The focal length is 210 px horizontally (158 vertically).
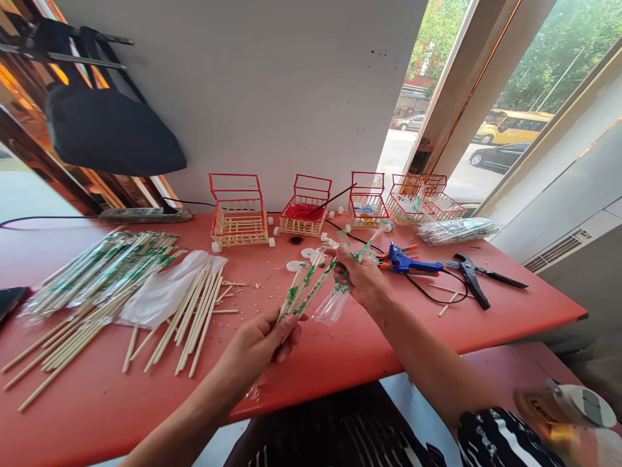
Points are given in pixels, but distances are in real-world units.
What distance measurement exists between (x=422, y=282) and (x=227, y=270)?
41.9cm

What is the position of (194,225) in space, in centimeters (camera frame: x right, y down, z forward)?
(-29.5, -2.8, 61.9)

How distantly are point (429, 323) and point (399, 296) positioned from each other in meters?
0.081

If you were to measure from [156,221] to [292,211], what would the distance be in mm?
338

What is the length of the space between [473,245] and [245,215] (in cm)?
65.3

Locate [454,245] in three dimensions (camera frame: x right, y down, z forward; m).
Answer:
(0.425, 0.046, 0.539)

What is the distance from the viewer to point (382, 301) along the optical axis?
27.5cm

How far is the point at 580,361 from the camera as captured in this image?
2.030 feet

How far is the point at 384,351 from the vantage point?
286 millimetres

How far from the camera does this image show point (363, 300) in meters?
0.298

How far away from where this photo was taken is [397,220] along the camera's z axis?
0.585 meters

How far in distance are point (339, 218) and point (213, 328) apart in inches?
17.45

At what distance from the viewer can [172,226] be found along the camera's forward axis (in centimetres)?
60.6

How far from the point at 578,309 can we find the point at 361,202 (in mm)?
596

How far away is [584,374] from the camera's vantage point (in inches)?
22.95

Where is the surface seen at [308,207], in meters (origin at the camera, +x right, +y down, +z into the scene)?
(0.000, -0.092, 0.569)

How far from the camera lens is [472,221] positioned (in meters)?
0.534

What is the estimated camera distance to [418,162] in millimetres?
952
